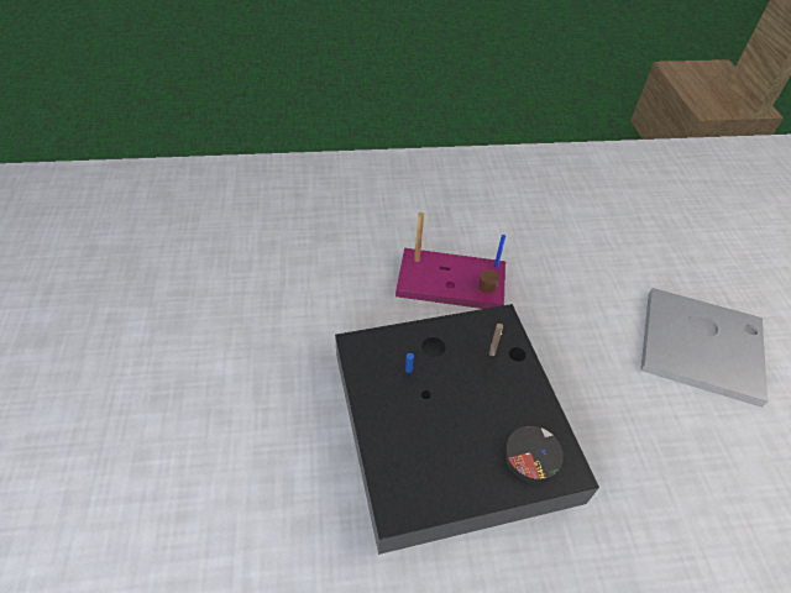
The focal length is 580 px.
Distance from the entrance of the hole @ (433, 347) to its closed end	0.7 cm
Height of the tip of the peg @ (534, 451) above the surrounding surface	0.7 cm
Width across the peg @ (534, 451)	4.0 cm
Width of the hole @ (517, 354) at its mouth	1.4 cm
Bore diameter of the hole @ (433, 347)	2.0 cm
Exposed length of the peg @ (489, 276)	1.4 cm
